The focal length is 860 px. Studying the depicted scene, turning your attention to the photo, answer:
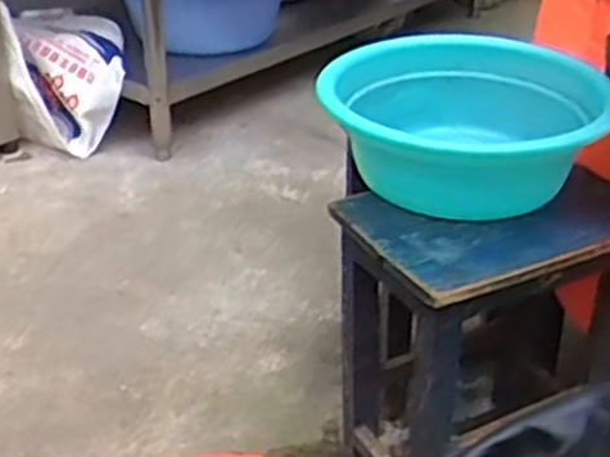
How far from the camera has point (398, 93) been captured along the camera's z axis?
3.656ft

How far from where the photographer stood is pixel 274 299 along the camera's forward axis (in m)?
1.549

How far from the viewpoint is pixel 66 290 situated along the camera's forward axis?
5.092ft

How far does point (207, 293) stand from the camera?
1.556 m

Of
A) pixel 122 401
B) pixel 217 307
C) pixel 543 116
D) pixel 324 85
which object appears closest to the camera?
pixel 324 85

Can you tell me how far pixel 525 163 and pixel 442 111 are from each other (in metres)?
0.245

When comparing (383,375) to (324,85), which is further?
(383,375)

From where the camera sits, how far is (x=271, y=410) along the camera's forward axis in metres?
1.311

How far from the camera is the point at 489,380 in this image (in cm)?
133.2

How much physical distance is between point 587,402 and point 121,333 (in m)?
1.225

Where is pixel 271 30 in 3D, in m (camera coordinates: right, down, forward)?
(-0.085, -0.506, 2.206)

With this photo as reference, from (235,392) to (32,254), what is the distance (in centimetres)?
55.3

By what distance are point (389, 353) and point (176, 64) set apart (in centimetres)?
119.0

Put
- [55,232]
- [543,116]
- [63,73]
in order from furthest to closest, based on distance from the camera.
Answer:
[63,73] → [55,232] → [543,116]

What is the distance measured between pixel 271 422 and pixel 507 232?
520 millimetres

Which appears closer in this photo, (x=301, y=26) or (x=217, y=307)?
(x=217, y=307)

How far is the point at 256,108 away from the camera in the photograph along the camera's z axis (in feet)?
7.262

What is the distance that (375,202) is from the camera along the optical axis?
3.316 ft

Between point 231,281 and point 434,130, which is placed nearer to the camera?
point 434,130

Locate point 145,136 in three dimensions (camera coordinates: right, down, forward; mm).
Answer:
(-383, -221, 2089)

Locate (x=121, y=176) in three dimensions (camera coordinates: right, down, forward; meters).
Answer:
(-0.405, -0.115, 1.919)

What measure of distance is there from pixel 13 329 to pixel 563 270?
940 mm

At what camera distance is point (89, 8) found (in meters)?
2.334
